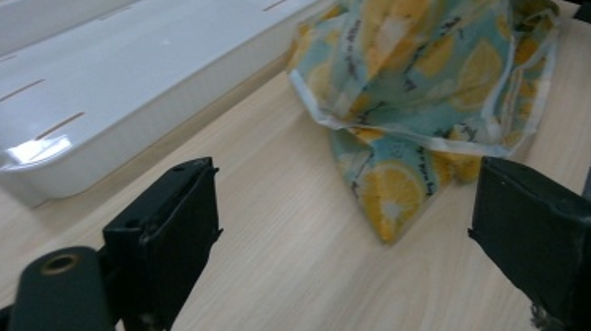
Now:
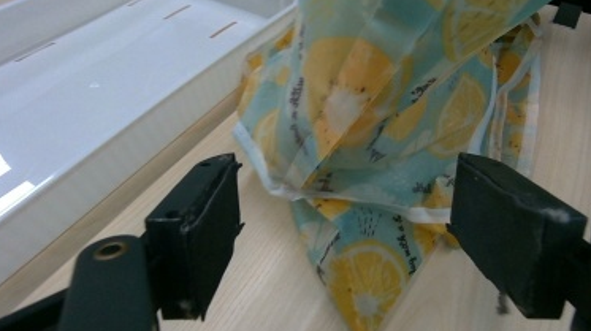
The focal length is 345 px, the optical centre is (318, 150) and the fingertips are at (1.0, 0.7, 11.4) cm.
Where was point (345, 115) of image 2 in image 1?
[393, 37]
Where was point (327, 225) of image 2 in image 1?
[362, 154]
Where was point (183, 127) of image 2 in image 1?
[240, 78]
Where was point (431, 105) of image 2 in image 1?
[455, 55]
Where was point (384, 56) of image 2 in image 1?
out of view
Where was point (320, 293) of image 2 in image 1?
[352, 206]
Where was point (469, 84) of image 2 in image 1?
[487, 49]
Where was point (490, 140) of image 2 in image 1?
[503, 106]
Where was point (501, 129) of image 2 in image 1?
[514, 98]
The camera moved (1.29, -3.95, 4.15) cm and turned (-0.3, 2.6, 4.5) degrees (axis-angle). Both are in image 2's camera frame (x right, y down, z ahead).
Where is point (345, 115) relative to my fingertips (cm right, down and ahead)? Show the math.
Match in image 1: (393, 37)
Lens distortion: small
Without the rotation = (393, 37) rotated by (0.3, -2.6, -4.5) degrees = (368, 31)
Disparity in y = 31 − 115 = -84 px
Pixels from centre = 31 − 150 = -119 px
Depth = (focal length × move down − pixels from centre × move ahead) / disparity = (345 × (-3.95) − (-119) × 4.15) / (-84) = (-1362.75 − (-493.85)) / (-84) = -868.9 / (-84) = 10.3 cm
Right of the camera = (x − centre x) × depth / focal length = (345 − 318) × 10.3 / 345 = 0.8 cm
Down from the camera = (y − centre y) × depth / focal length = (115 − 150) × 10.3 / 345 = -1.0 cm
From the fingertips = (right, down, depth) − fingertips = (0.8, -1.0, 10.3) − (1.0, 0.7, 11.4) = (-0.2, -1.7, -1.1) cm
Between the fingers? no
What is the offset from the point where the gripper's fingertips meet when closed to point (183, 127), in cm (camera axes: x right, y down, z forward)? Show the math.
Match in image 1: (240, 78)
Lens distortion: small
Without the rotation = (240, 78) rotated by (0.3, -2.6, -4.5) degrees = (218, 82)
Disparity in y = 82 − 127 = -45 px
Pixels from centre = 82 − 150 = -68 px
Depth = (focal length × move down − pixels from centre × move ahead) / disparity = (345 × (-3.95) − (-68) × 4.15) / (-45) = (-1362.75 − (-282.2)) / (-45) = -1080.55 / (-45) = 24.0 cm
Right of the camera = (x − centre x) × depth / focal length = (183 − 318) × 24.0 / 345 = -9.4 cm
Down from the camera = (y − centre y) × depth / focal length = (127 − 150) × 24.0 / 345 = -1.6 cm
From the fingertips = (right, down, depth) − fingertips = (-9.4, -1.6, 24.0) − (1.0, 0.7, 11.4) = (-10.4, -2.3, 12.6) cm
Between the fingers? no
